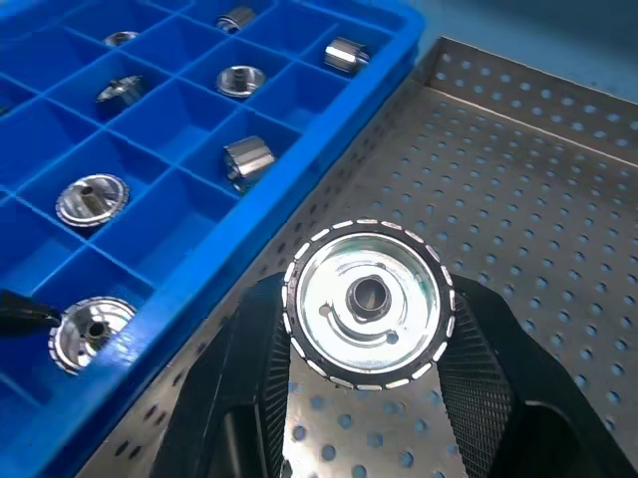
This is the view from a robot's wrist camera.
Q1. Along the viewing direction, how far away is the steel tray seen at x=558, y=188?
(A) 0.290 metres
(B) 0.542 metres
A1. (A) 0.290 metres

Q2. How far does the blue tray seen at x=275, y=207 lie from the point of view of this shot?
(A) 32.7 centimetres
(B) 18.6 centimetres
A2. (B) 18.6 centimetres

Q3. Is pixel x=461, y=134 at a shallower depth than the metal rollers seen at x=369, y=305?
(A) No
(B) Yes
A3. (A) No

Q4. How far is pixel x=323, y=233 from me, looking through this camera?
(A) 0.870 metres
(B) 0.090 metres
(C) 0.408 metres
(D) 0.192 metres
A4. (B) 0.090 metres

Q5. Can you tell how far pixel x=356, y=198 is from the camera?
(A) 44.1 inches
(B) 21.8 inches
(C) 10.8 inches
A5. (C) 10.8 inches

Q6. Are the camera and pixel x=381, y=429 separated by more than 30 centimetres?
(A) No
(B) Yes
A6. (A) No

